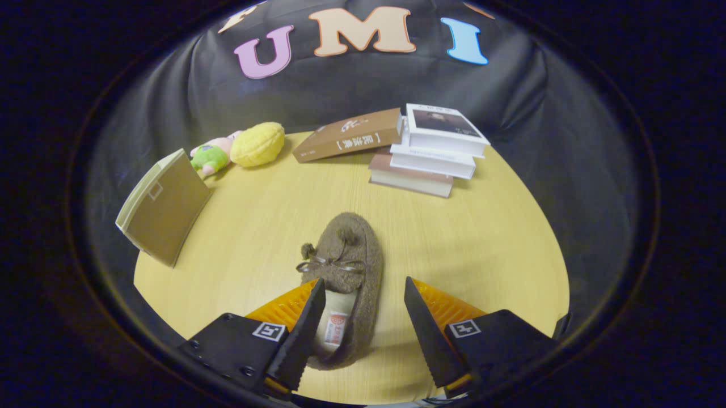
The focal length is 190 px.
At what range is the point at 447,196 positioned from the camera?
1.079ft

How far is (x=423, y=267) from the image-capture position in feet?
0.814

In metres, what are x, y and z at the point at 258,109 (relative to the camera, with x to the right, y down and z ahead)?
(-0.472, -0.508, 0.592)

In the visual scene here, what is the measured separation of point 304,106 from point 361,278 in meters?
0.747

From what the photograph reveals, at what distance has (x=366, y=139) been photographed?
1.170 feet

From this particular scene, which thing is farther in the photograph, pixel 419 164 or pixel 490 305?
pixel 419 164

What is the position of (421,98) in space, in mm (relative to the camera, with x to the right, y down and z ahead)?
(201, -474, 546)

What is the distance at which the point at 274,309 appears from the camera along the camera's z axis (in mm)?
92

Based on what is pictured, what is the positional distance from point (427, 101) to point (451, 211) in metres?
0.527

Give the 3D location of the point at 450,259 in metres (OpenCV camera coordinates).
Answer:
(0.124, 0.083, 0.252)

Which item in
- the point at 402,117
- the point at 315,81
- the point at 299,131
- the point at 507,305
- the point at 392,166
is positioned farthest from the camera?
the point at 299,131

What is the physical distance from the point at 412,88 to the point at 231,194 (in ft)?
2.298

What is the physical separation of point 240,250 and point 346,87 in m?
0.676

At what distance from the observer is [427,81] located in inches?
18.88

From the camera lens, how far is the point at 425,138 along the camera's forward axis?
32.0cm

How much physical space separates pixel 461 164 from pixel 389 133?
0.153 m

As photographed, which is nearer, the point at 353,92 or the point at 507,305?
the point at 507,305

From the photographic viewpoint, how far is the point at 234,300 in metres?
0.215

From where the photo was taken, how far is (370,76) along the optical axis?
49.4cm

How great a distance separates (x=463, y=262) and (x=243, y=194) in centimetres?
49.0

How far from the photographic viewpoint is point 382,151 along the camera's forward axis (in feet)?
1.287

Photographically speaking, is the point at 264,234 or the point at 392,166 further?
the point at 392,166

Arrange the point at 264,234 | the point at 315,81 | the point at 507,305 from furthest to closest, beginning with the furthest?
the point at 315,81
the point at 264,234
the point at 507,305
